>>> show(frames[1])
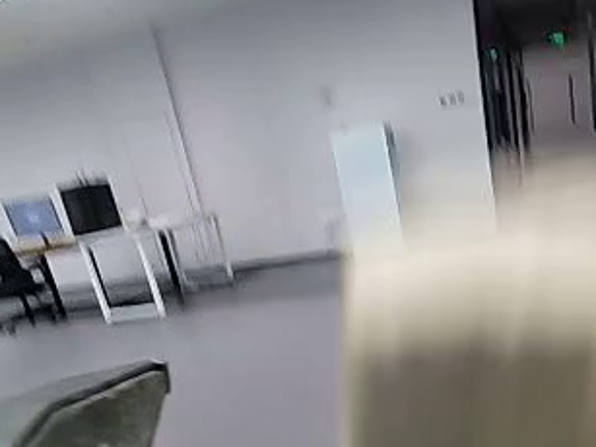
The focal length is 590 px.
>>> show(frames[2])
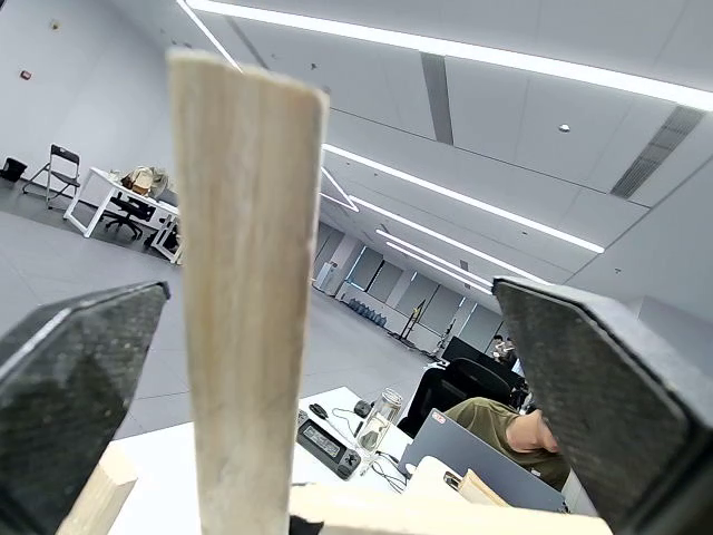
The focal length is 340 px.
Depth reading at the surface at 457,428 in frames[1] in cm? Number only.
5.1
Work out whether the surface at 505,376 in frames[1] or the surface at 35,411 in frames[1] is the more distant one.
surface at 35,411 in frames[1]
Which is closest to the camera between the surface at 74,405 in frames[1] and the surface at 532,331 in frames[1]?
surface at 532,331 in frames[1]
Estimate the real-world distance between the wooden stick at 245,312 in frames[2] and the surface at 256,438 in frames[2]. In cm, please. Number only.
3.2
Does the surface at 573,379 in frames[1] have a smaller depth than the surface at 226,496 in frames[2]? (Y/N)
Y
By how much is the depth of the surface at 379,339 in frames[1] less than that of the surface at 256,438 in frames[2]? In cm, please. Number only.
2.5
